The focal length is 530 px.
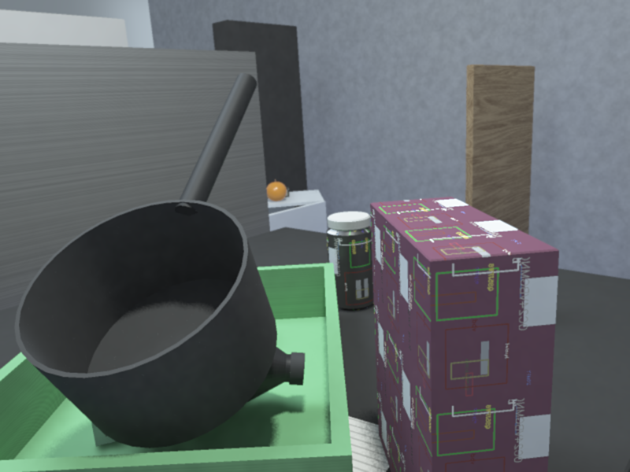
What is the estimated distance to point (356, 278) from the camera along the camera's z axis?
71.8 centimetres

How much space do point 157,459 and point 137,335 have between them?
15.0 cm

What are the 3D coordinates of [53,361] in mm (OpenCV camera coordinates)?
(-193, 93, 390)

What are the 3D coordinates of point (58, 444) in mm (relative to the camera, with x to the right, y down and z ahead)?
(-229, 187, 470)

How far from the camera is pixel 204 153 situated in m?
0.465

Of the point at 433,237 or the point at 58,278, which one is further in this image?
the point at 58,278

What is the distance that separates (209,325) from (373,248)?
14.4cm

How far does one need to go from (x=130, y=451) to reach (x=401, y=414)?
0.815ft

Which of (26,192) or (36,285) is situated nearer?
(36,285)

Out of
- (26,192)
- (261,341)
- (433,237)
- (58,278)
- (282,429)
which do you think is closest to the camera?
(433,237)

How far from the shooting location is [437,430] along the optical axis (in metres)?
0.278

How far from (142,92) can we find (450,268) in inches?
36.43

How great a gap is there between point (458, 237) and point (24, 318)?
30.2cm

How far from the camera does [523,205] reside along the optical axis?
2692 mm

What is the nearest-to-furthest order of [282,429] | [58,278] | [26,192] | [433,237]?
[433,237] < [58,278] < [282,429] < [26,192]

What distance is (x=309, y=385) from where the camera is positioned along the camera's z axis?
21.38 inches

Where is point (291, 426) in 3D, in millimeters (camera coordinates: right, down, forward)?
(-21, 172, 474)

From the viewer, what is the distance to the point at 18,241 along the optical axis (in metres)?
0.898

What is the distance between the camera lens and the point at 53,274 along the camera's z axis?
1.349 ft

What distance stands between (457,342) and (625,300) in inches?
22.37

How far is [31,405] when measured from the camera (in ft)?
1.588

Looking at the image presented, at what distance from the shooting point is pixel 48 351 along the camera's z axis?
38.8 cm

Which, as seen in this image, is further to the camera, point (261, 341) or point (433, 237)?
point (261, 341)
